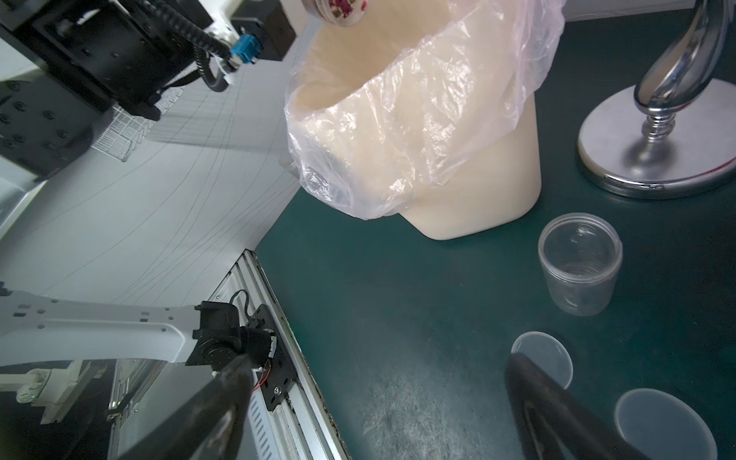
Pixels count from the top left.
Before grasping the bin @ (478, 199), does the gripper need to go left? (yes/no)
No.

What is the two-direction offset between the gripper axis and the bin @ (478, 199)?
Right: 11.3 centimeters / down: 2.1 centimeters.

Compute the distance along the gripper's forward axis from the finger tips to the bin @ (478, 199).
21.5 centimeters.

